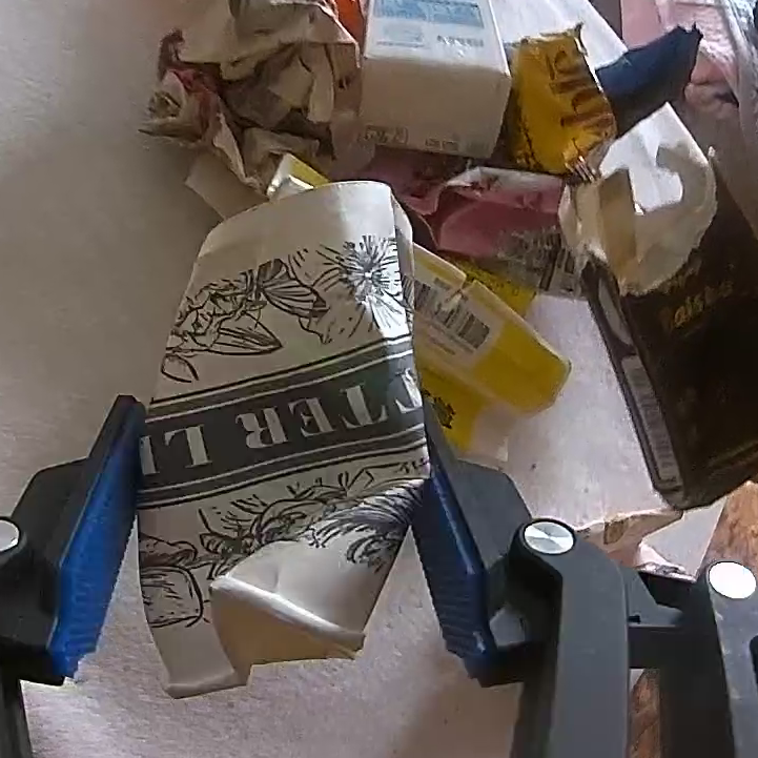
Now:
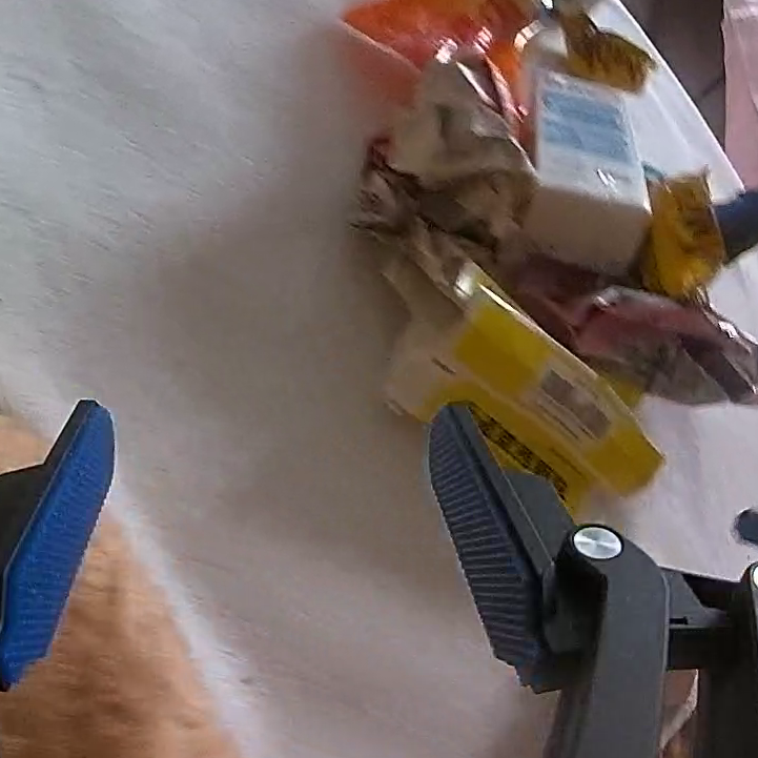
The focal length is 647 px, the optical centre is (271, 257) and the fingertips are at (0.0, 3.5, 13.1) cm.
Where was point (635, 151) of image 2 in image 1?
[490, 16]
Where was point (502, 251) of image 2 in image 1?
[337, 145]
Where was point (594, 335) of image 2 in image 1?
[460, 227]
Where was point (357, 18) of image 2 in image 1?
out of view
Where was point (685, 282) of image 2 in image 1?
[568, 154]
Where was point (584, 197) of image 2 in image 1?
[423, 65]
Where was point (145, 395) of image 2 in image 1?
out of view
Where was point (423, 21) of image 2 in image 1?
out of view
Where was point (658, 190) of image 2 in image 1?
[520, 53]
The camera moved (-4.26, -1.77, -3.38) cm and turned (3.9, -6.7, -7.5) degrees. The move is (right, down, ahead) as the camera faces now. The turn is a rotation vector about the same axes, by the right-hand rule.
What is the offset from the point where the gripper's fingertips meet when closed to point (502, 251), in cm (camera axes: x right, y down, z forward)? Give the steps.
Same point in image 1: (337, 145)
Lens distortion: too large to triangulate
Depth by eye ≈ 25.2 cm
Right of the camera ≈ 9.4 cm
Down from the camera ≈ -0.2 cm
From the fingertips = (right, down, depth) - fingertips = (9.4, -0.2, 25.2) - (0.0, 3.5, 13.1) = (9.4, -3.7, 12.1) cm
If I closed now, would that point be between the fingertips? no
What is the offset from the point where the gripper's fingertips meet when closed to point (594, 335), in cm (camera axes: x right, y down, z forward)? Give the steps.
Same point in image 1: (460, 227)
Lens distortion: too large to triangulate
Depth by eye ≈ 23.1 cm
Right of the camera ≈ 12.7 cm
Down from the camera ≈ 3.1 cm
From the fingertips = (right, down, depth) - fingertips = (12.7, 3.1, 23.1) - (0.0, 3.5, 13.1) = (12.7, -0.4, 10.0) cm
If I closed now, would that point be between the fingertips? no
